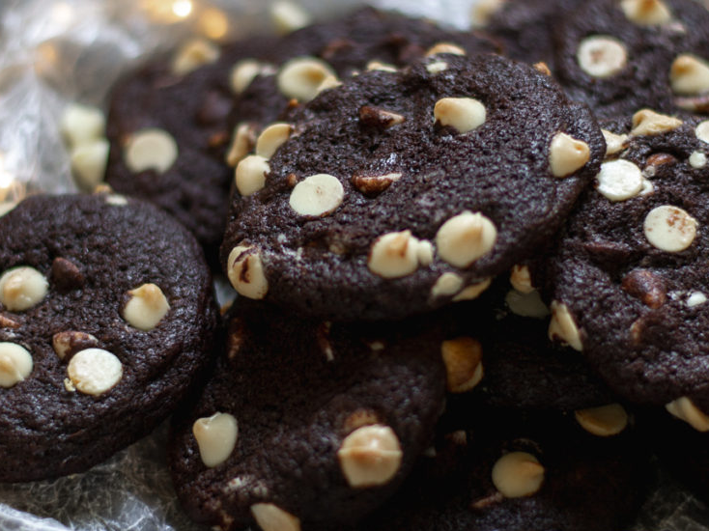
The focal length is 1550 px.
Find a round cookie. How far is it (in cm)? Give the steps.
Pixel: (406, 188)
Opposite edges: (222, 257), (593, 121)
Span in the image = sqrt((593 - 222)^2 + (257 - 121)^2) = 395 px
Actual span: about 7.2 cm
Depth = focal length * actual span / span in the image = 1550 * 7.2 / 395 = 28.3 cm
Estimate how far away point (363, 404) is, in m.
0.275
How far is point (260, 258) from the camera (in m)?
0.279
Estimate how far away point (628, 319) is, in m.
0.274
